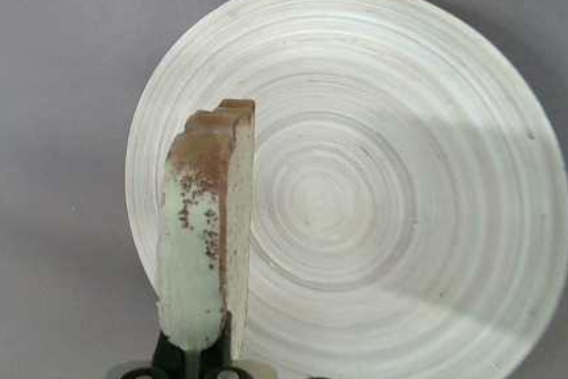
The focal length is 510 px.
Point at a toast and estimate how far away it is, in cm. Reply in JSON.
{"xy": [202, 230], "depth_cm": 13.6}
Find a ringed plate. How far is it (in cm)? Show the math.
Position in the image: (400, 204)
Opposite edges: (173, 46), (540, 336)
Apparent size = √((540 − 173)² + (336 − 46)²) = 468 px
True size ≈ 29.1 cm
Depth = focal length × true size ÷ apparent size = 510 × 29.1 ÷ 468 = 31.7 cm
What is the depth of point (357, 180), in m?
0.35
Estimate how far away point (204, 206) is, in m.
0.14
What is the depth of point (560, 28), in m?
0.29
